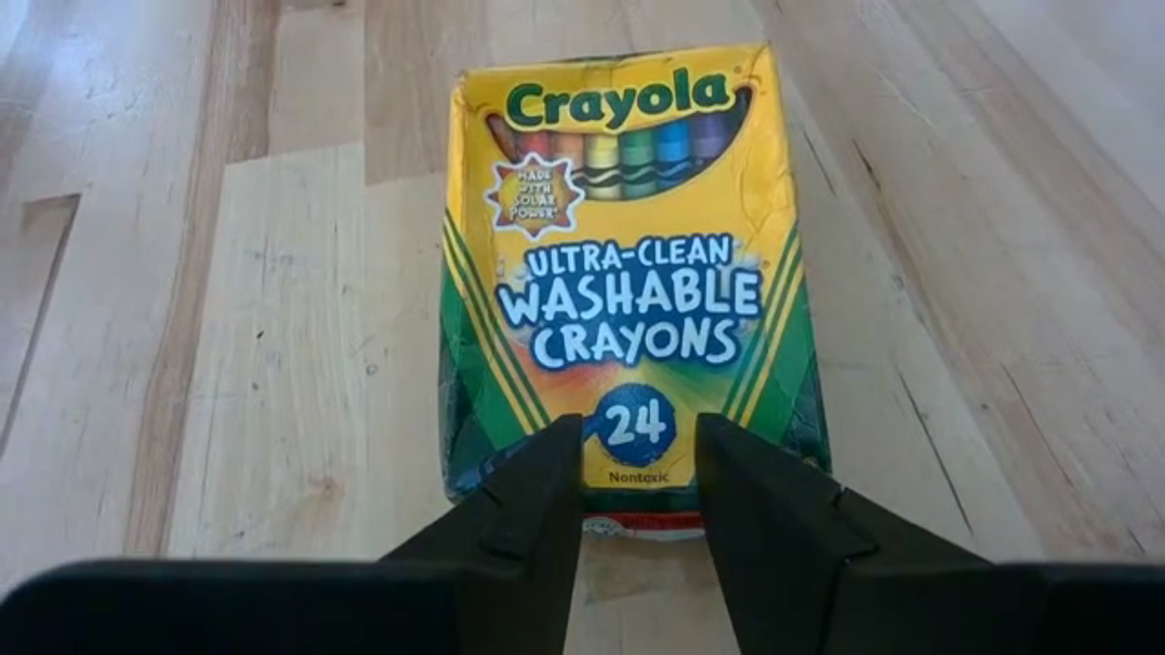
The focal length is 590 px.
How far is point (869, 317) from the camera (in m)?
0.143
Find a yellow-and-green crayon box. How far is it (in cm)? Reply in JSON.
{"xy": [625, 302], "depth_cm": 12.1}
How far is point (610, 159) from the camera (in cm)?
13.1
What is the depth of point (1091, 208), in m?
0.153
